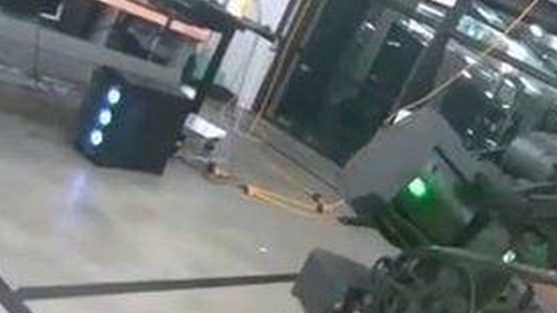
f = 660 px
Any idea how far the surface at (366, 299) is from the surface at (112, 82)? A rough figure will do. Approximately 3.5 m
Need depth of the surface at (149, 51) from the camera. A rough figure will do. Approximately 4.0 m
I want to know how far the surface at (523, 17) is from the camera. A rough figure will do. Approximately 4.3 m
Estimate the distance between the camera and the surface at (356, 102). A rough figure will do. Approximately 5.0 m
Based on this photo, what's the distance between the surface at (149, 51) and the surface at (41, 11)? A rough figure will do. Approximately 0.6 m
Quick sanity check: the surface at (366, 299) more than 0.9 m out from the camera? No
